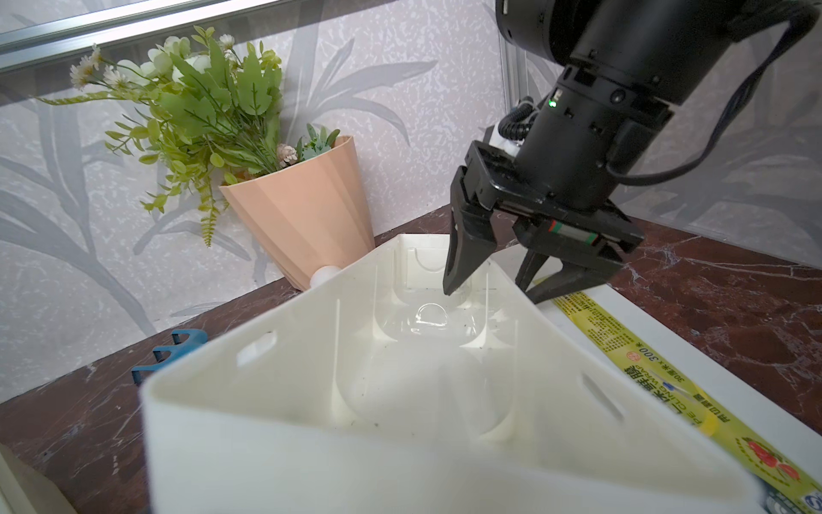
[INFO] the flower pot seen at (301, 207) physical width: 16cm
